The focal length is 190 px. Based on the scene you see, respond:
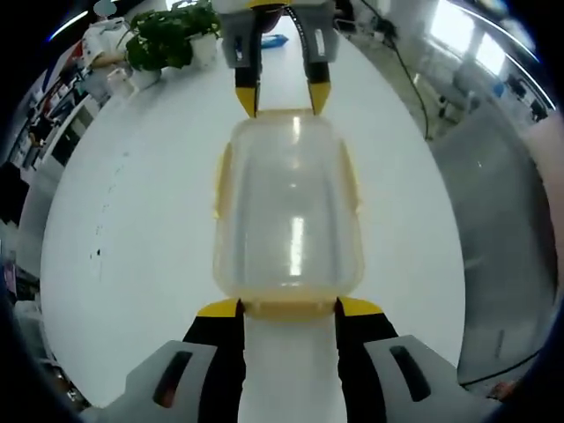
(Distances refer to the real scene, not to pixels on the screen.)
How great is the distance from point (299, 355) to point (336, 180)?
7.53 inches

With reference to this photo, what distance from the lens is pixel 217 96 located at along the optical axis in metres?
0.32

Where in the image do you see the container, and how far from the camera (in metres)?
(288,211), 0.184 metres

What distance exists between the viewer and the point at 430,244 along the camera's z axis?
0.637ft

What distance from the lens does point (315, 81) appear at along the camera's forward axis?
0.15 meters

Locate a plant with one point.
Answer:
[166,37]

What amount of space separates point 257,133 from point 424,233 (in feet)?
0.82

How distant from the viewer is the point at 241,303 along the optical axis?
0.10m

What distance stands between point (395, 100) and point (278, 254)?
0.41 metres

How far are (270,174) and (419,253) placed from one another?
0.682ft

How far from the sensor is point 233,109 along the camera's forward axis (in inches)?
11.70

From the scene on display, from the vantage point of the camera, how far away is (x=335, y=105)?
0.30 metres

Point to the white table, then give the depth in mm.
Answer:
(132,220), 215 mm

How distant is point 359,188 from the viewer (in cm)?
22.7

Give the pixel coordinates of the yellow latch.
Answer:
(288, 309)

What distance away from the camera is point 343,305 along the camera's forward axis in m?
0.09

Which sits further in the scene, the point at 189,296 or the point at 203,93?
the point at 203,93

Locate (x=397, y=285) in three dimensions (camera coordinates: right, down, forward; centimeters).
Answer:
(12.7, 8.6, 17.8)

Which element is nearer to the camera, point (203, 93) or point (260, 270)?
point (260, 270)

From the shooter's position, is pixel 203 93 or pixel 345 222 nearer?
pixel 345 222

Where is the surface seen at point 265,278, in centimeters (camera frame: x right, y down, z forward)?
(-2.1, 6.4, 16.9)
